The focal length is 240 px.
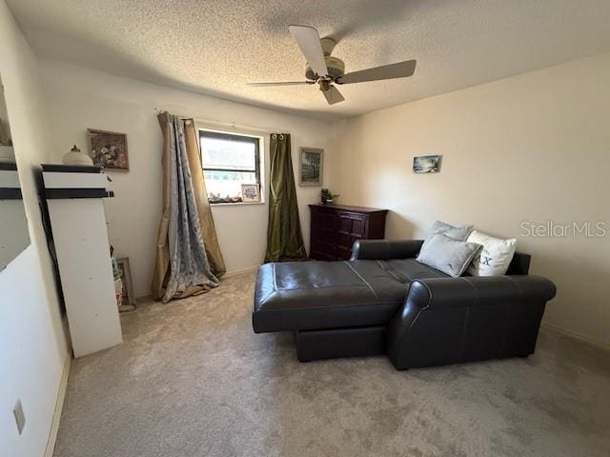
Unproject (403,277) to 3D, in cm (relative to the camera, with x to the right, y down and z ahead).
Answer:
(85, 42, 206)

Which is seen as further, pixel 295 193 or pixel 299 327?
pixel 295 193

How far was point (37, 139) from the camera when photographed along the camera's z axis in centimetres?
169

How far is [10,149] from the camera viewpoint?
1098 mm

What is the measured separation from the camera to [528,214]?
2199mm

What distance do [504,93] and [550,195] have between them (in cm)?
102

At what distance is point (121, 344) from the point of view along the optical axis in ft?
6.11

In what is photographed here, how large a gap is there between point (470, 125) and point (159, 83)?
3.26 metres

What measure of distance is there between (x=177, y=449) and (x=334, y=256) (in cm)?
275

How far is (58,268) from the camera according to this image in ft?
5.41

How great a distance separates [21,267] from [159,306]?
1.47 metres

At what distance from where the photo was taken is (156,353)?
1.77 metres

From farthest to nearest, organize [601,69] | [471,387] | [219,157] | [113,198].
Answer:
[219,157], [113,198], [601,69], [471,387]

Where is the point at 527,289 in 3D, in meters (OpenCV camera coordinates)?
(1.45, 0.40, 1.56)

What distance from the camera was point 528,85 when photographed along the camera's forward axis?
6.89ft

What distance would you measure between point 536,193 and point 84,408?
364cm

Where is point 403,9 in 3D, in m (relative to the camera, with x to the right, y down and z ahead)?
(0.57, -1.27, 1.39)

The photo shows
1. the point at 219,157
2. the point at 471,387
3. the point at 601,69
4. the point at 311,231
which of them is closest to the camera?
the point at 471,387

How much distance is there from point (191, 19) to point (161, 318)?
7.73ft

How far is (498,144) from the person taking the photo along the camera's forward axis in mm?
2314

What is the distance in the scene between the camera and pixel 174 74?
2.27 meters

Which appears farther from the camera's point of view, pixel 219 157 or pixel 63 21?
pixel 219 157

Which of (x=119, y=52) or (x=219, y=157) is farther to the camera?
(x=219, y=157)
